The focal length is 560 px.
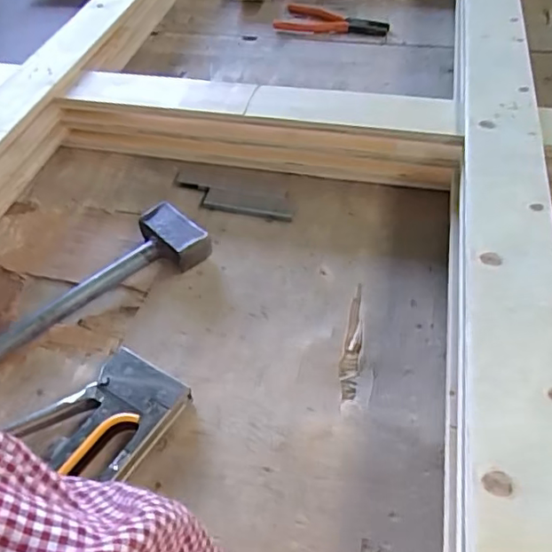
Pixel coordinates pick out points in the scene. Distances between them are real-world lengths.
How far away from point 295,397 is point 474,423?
0.155 meters

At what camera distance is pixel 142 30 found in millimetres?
909

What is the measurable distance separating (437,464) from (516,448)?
0.308 ft

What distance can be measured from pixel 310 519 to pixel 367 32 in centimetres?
79.7

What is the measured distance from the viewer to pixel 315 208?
0.654m

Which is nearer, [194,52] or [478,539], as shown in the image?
[478,539]

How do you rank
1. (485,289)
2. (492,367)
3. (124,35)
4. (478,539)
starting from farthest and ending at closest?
(124,35)
(485,289)
(492,367)
(478,539)

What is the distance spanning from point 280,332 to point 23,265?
0.968 ft

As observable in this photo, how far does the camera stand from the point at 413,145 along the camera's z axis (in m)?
0.635

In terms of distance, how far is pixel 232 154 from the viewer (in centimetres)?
69.9

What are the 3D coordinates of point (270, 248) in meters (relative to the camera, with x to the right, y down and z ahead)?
(-0.007, -0.031, 0.615)

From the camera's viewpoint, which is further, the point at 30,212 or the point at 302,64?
the point at 302,64

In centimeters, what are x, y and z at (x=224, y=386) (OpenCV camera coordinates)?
(-4.6, 9.7, 50.0)

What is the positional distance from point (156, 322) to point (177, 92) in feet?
1.013

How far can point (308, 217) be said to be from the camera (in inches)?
25.22

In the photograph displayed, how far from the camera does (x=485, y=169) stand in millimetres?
571

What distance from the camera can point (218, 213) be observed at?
0.652 meters

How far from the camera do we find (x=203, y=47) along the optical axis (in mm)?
901

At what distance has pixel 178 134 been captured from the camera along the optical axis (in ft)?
2.258

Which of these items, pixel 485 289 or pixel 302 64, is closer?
pixel 485 289

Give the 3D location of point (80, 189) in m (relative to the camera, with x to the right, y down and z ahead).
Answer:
(-0.245, -0.109, 0.683)

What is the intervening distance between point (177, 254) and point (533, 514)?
37.6cm

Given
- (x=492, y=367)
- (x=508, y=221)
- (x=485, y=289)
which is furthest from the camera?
(x=508, y=221)
